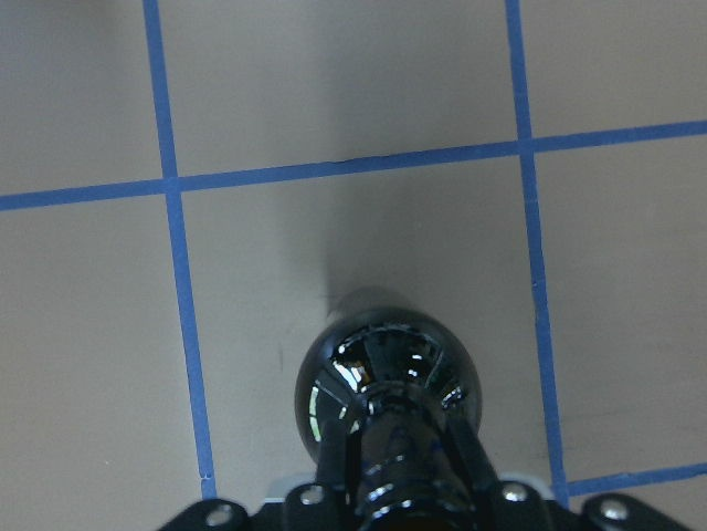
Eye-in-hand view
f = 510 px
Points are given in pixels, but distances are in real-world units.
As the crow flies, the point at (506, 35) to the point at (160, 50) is 23.2 cm.
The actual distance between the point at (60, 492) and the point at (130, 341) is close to 11.5 cm.
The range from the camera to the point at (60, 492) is 34.6 cm.
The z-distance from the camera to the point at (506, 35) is 34.5 cm.
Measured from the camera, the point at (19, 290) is 34.0 cm away.
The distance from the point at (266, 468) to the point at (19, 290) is 20.5 cm.
